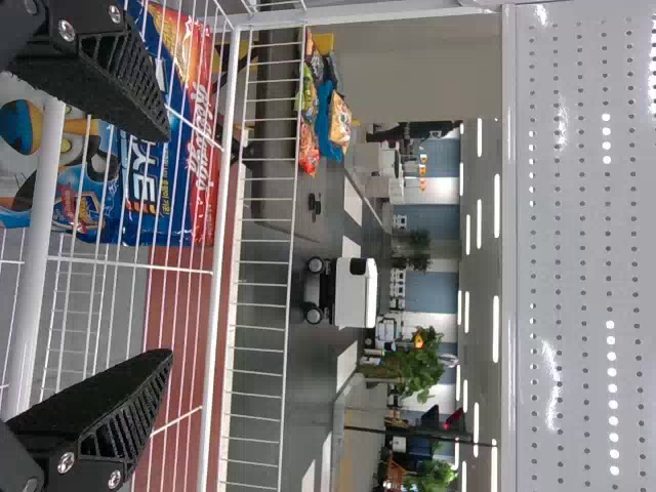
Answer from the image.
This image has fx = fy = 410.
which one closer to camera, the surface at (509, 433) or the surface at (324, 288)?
The surface at (509, 433).
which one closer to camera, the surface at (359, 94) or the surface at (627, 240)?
The surface at (627, 240).
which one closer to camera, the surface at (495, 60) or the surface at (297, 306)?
The surface at (495, 60).
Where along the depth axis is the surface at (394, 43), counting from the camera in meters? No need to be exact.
1.7 metres.
